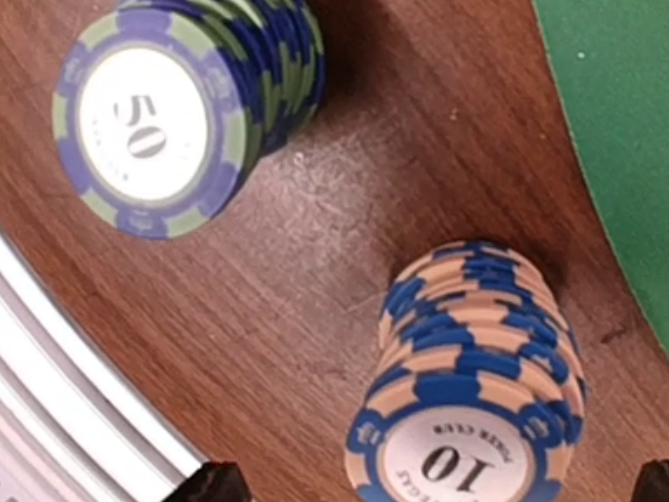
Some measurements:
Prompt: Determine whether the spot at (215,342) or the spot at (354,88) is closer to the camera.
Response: The spot at (354,88)

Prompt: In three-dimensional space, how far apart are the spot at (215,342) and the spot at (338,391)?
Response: Approx. 0.036 m

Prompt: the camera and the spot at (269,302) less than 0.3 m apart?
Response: Yes

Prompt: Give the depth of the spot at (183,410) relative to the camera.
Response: Approx. 0.172 m

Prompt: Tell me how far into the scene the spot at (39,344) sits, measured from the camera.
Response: Approx. 0.179 m

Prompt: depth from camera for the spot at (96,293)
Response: Approx. 0.165 m

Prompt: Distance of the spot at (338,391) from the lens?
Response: Approx. 0.156 m

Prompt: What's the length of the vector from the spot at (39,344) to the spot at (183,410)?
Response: Approx. 0.055 m

